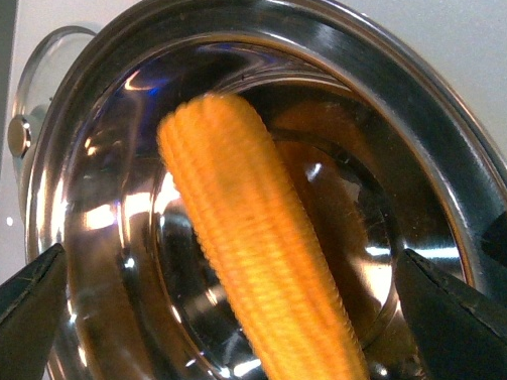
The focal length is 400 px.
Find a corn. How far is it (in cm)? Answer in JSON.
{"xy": [230, 255], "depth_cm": 18.5}
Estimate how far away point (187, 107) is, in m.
0.189
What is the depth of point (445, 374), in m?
0.085
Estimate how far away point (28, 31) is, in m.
0.444
